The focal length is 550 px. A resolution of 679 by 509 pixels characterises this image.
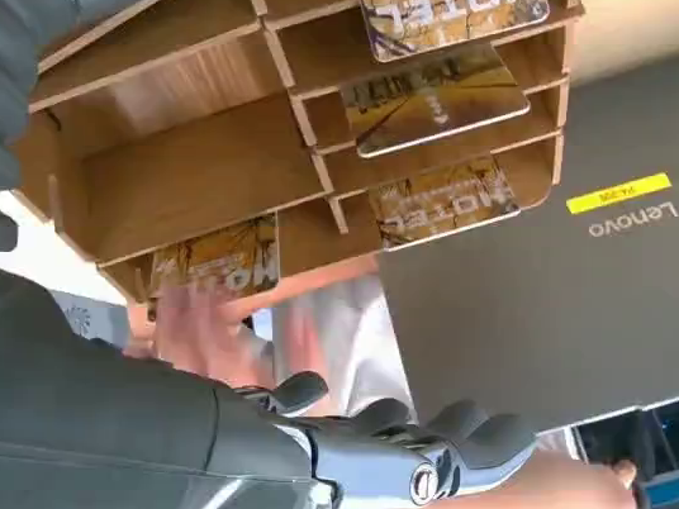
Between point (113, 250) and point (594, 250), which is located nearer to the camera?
point (113, 250)

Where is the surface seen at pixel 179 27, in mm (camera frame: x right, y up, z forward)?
(-47, 68, 170)

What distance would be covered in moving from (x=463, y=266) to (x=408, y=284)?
0.127ft

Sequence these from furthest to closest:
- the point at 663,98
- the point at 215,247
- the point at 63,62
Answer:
the point at 663,98, the point at 215,247, the point at 63,62

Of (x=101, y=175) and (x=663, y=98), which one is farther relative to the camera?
(x=663, y=98)

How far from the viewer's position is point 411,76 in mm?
181

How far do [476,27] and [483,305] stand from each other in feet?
0.727

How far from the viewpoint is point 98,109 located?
0.226 metres

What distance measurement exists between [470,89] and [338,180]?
7.1cm

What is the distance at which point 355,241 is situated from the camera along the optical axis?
0.794 ft

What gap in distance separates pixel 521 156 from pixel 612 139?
19.0 cm

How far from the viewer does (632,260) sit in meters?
0.336

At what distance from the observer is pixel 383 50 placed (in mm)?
163

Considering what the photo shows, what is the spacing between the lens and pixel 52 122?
0.226m

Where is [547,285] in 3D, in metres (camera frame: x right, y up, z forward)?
(0.135, -0.020, 0.343)

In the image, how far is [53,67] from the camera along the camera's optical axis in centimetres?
17.6

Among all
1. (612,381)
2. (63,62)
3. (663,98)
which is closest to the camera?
(63,62)

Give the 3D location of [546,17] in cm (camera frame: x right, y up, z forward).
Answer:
(6.0, 6.9, 15.5)

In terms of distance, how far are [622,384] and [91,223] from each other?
0.289 m

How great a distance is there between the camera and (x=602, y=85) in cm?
39.9

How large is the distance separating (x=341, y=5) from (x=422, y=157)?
0.238ft

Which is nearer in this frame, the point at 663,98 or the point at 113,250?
the point at 113,250

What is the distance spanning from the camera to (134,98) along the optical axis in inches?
8.90
